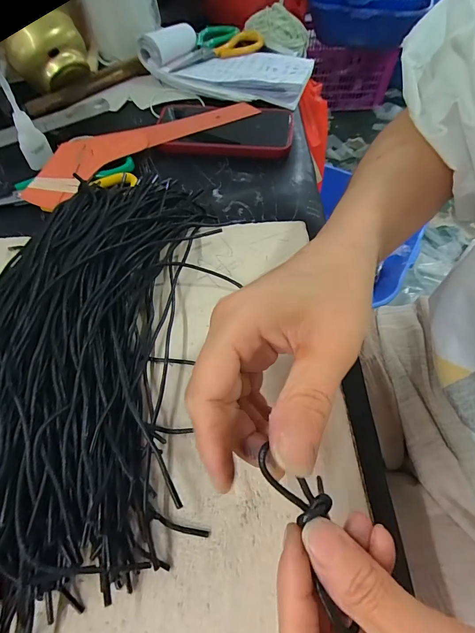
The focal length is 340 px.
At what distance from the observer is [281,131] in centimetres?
41.1

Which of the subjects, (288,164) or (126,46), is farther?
(126,46)

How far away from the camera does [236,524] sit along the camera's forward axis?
190 mm

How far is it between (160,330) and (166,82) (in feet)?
1.319

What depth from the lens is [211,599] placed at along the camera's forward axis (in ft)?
0.565

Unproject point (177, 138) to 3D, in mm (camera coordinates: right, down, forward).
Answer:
(-71, -211, 400)

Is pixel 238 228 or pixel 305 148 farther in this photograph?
pixel 305 148

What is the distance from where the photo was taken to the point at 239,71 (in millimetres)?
474

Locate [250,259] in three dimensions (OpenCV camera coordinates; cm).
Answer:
(1.1, -4.9, 28.8)

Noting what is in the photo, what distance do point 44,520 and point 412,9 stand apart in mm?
2388

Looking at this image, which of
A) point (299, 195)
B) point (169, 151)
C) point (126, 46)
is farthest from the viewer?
point (126, 46)

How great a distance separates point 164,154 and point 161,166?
0.050ft

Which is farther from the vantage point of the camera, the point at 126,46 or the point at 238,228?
the point at 126,46

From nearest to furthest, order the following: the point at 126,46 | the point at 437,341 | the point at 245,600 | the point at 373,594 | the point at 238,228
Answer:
the point at 373,594 < the point at 245,600 < the point at 437,341 < the point at 238,228 < the point at 126,46

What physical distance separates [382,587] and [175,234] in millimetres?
253

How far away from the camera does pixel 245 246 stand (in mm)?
298

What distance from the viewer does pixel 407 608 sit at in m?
0.111

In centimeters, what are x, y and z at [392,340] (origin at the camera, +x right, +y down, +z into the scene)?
(16.9, 2.6, 36.6)

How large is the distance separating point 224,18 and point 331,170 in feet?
2.746

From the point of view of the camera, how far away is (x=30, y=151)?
37.7 centimetres

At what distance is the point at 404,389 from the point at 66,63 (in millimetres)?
555

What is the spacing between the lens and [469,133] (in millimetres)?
222

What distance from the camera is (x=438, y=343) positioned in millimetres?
269
